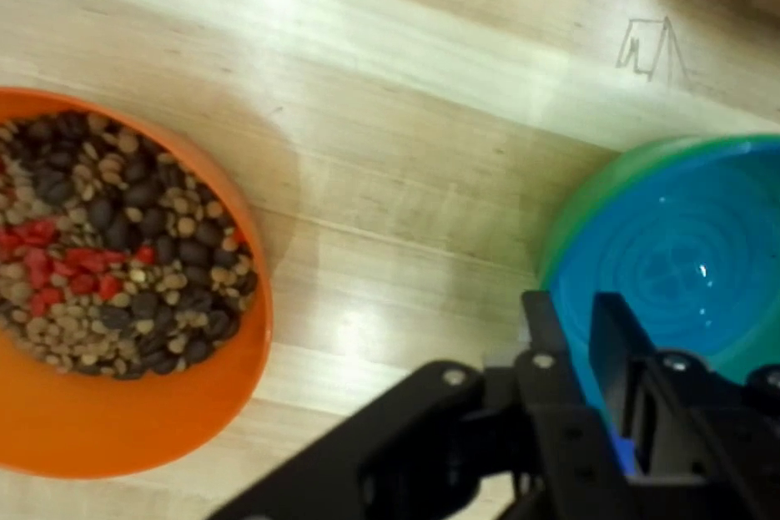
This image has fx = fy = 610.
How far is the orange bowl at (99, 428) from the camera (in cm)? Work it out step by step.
Physical size ≈ 11.3 cm
Edge pixels: (102, 108), (102, 477)
Apparent size = 477 − 108 = 369 px
Distance from the camera = focal length × physical size ÷ apparent size = 610 × 11.3 ÷ 369 = 18.7 cm
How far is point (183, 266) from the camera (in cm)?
20.4
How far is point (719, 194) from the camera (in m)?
0.220
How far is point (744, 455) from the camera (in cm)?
9.1
